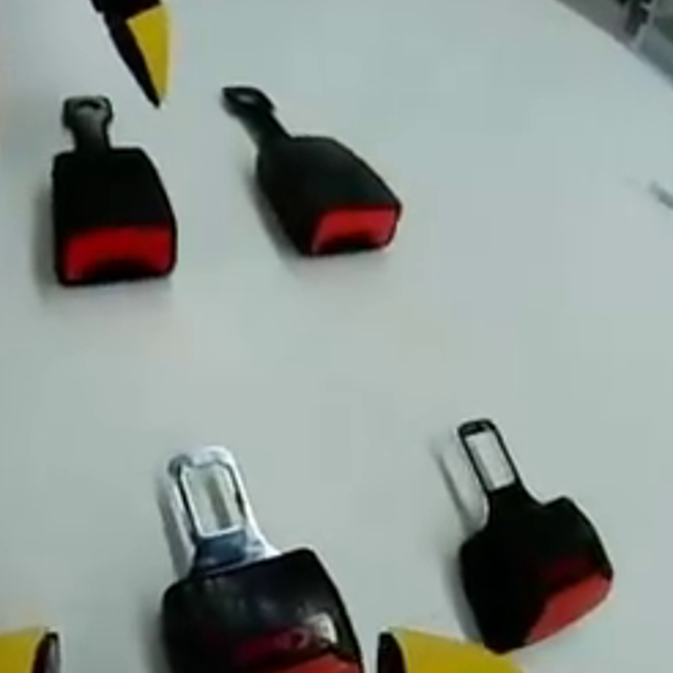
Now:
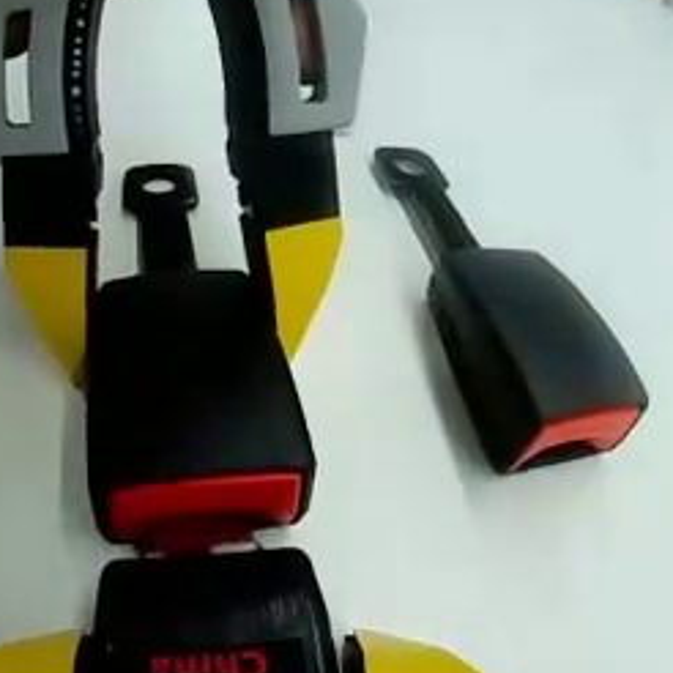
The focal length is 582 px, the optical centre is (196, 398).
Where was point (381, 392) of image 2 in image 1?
[223, 219]
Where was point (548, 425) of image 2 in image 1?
[324, 216]
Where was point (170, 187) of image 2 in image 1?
[93, 111]
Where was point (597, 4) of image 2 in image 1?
out of view
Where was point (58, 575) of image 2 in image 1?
[30, 316]
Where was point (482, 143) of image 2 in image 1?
[306, 82]
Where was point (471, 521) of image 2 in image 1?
[286, 283]
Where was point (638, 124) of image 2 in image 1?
[452, 65]
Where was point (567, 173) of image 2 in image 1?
[374, 99]
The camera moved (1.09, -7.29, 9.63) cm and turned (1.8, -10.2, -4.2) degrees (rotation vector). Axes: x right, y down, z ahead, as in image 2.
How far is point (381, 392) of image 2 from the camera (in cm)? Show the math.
Match in image 1: (223, 219)
Lens distortion: too large to triangulate
Depth ≈ 16.9 cm
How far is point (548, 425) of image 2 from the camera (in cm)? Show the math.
Match in image 1: (324, 216)
Lens distortion: too large to triangulate
Depth ≈ 12.7 cm
